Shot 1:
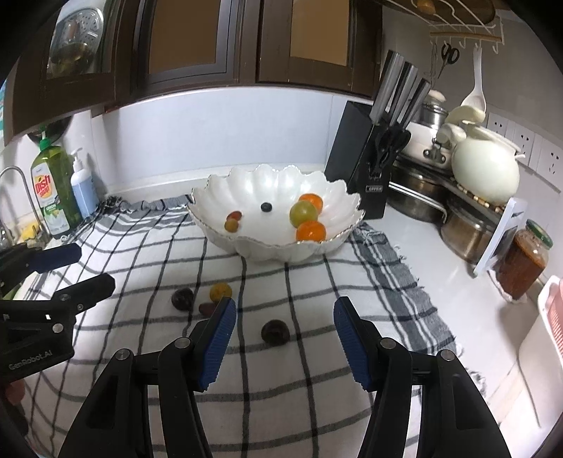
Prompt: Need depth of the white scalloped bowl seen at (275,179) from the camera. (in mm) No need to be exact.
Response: 452

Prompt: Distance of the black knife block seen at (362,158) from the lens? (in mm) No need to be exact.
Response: 356

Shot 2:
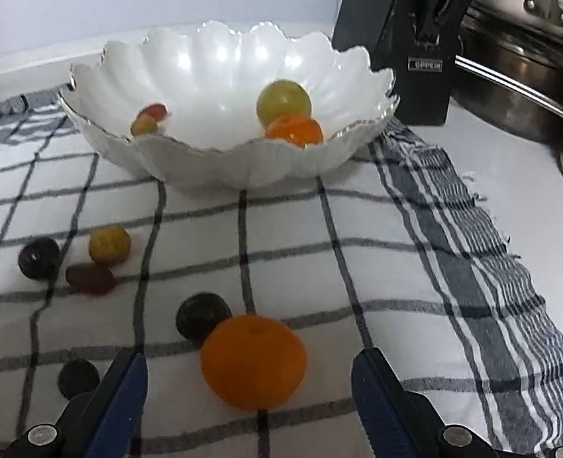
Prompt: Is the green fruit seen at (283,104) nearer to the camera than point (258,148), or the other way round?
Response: point (258,148)

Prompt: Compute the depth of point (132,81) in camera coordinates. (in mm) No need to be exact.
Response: 379

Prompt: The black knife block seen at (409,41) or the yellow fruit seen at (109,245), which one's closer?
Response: yellow fruit

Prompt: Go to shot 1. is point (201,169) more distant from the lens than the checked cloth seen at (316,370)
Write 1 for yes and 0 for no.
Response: 1

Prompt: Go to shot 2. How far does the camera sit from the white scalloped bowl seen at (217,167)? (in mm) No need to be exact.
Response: 242

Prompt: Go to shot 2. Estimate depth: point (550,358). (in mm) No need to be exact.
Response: 199

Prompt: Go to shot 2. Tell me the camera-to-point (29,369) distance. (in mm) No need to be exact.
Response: 179

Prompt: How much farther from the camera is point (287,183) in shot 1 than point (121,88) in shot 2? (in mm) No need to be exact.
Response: 83

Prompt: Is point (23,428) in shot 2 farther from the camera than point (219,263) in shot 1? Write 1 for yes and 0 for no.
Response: 0

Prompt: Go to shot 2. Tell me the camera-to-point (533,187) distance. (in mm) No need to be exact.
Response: 353

